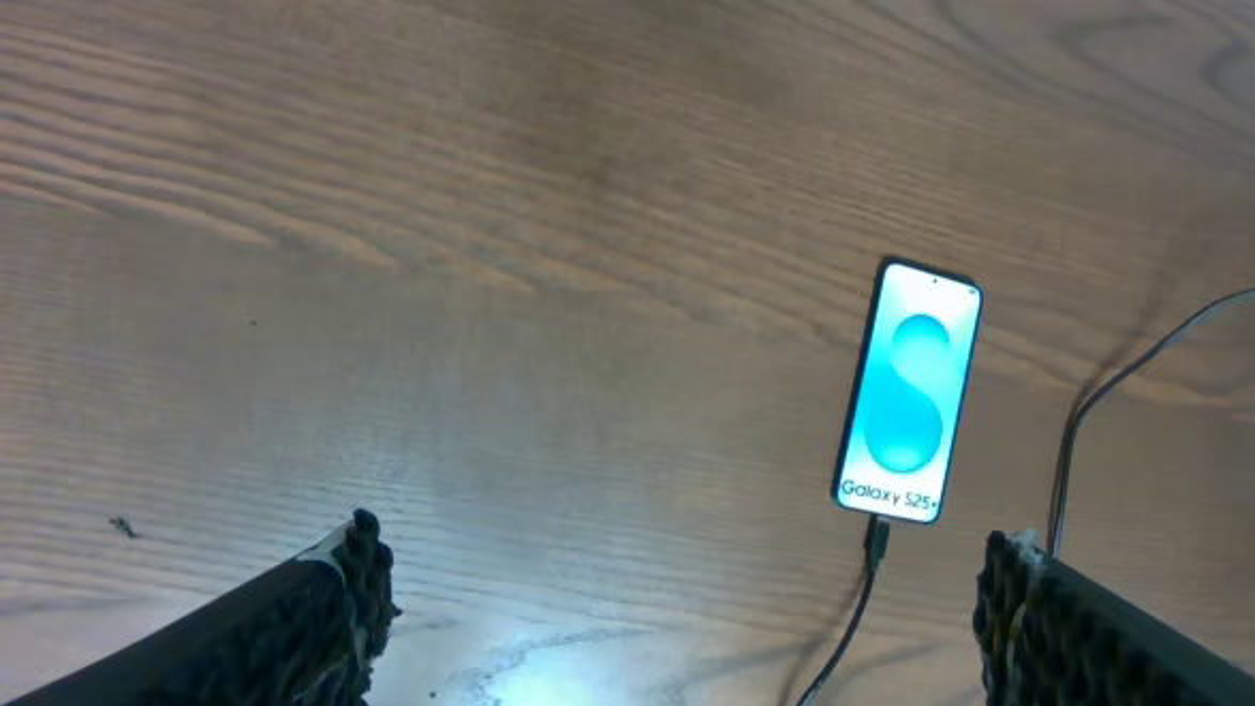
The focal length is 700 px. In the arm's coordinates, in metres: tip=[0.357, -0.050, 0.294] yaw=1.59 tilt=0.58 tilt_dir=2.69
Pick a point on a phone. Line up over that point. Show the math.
Phone: pixel (913, 390)
Where the gripper would land: (530, 423)
Gap right in the picture: about 0.237 m
Gap up in the picture: about 0.019 m
Picture right, in the arm's axes = (cos(yaw), sin(yaw)) = (cos(1.59), sin(1.59)) = (-0.019, 1.000)
Picture up, in the arm's axes = (-sin(yaw), cos(yaw)) = (-1.000, -0.019)
Move = gap right * picture right + gap up * picture up = 0.237 * (-0.019, 1.000) + 0.019 * (-1.000, -0.019) = (-0.024, 0.237) m
New position = tip + move = (0.357, -0.050) + (-0.024, 0.237) = (0.333, 0.187) m
Length of the move = sqrt((-0.024)^2 + 0.237^2) = 0.238 m
Lined up before moving (within 0.02 m)? 0.238 >= 0.02, so no
